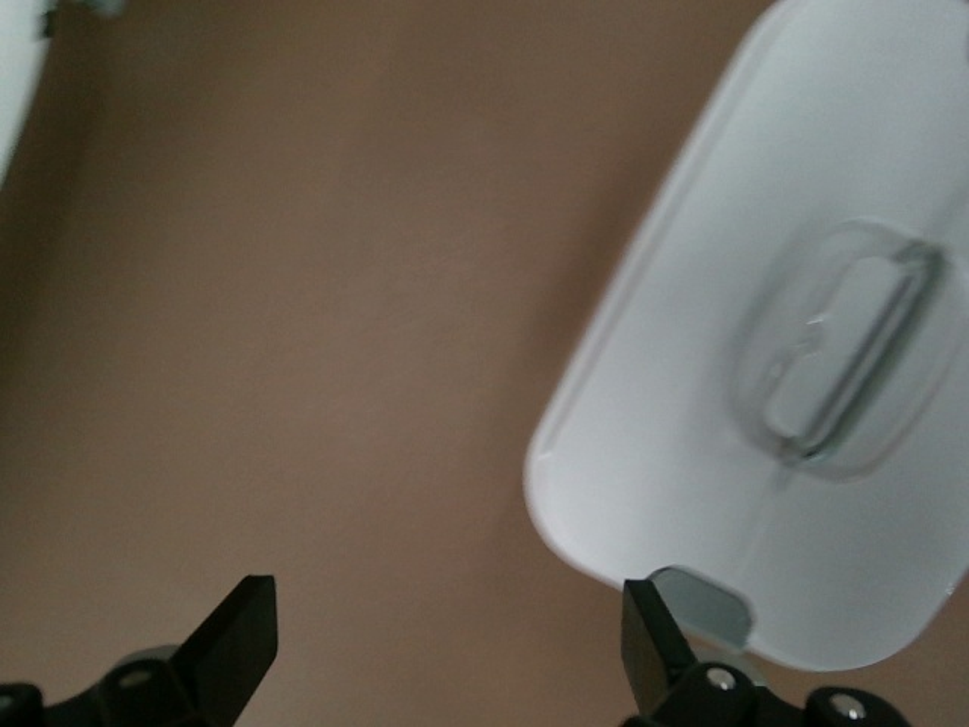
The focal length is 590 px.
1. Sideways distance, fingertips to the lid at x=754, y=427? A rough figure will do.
right: 0.15m
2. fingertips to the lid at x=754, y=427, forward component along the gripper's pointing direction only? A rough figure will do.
0.14m
